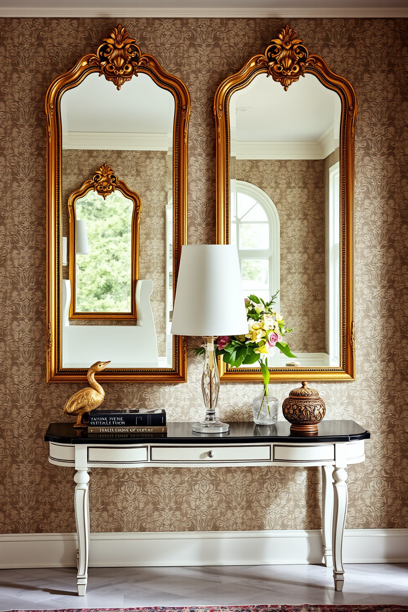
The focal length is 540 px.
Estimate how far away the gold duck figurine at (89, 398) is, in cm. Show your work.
Opposite edges: (109, 361), (74, 427)
Real size ≈ 36.6 cm
Size in pixels = √((109 − 74)² + (427 − 361)²) = 75 px
Depth = focal length × real size / size in pixels = 540 × 36.6 / 75 = 263.5 cm
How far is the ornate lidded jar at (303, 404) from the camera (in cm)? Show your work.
Opposite edges: (303, 381), (303, 434)
Real size ≈ 25.4 cm
Size in pixels = 434 − 381 = 53 px
Depth = focal length × real size / size in pixels = 540 × 25.4 / 53 = 258.8 cm
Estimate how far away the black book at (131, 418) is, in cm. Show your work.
Opposite edges: (88, 418), (166, 417)
Real size ≈ 36.7 cm
Size in pixels = √((166 − 88)² + (418 − 417)²) = 78 px
Depth = focal length × real size / size in pixels = 540 × 36.7 / 78 = 254.1 cm
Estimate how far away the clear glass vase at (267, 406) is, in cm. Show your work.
Opposite edges: (263, 388), (263, 424)
Real size ≈ 18.3 cm
Size in pixels = 424 − 388 = 36 px
Depth = focal length × real size / size in pixels = 540 × 18.3 / 36 = 274.5 cm
